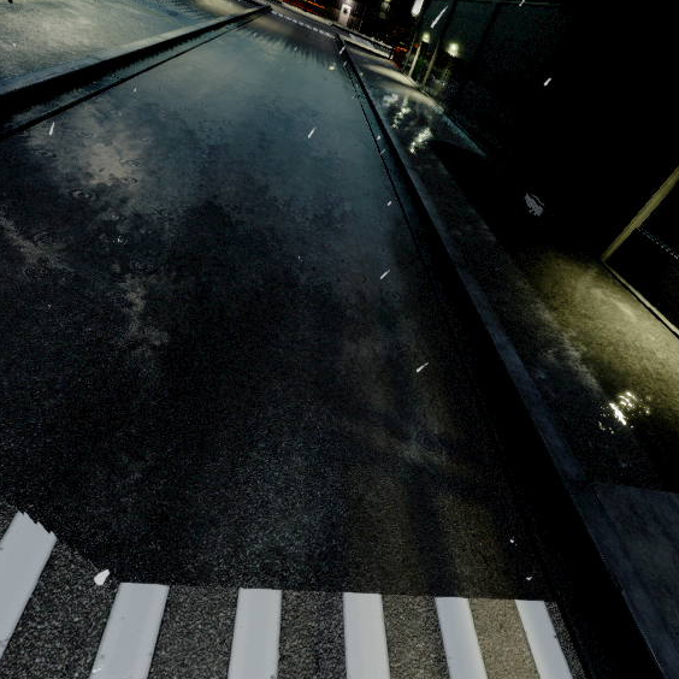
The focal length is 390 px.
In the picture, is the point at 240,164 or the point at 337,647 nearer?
the point at 337,647

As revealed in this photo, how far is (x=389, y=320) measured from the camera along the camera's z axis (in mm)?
5247

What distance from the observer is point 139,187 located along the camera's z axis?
5766 millimetres

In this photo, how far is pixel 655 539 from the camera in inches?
137

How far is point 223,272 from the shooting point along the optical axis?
4.87 m

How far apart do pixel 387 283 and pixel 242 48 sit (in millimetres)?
17465

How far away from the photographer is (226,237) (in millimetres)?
5502

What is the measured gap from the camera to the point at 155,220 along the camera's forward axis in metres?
5.25

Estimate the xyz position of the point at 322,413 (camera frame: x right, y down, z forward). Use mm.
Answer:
(-164, 719, 3696)

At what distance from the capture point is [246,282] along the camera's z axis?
16.0 feet

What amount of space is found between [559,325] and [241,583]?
6750 mm

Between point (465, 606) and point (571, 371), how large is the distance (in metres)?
4.56

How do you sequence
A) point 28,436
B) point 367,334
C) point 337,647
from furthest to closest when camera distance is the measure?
point 367,334
point 28,436
point 337,647

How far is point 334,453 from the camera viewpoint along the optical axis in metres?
3.41

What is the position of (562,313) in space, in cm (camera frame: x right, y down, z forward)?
(424, -48, 730)

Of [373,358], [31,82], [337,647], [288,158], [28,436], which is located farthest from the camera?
[288,158]

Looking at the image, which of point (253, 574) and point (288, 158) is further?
point (288, 158)

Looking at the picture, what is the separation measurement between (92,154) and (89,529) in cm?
586

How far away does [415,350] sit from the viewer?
4928 millimetres

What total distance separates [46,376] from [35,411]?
1.14ft

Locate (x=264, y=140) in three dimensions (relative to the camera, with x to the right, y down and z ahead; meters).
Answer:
(-1.75, -4.65, 9.19)

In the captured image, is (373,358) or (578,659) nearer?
(578,659)

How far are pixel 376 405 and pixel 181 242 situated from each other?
3.29 meters
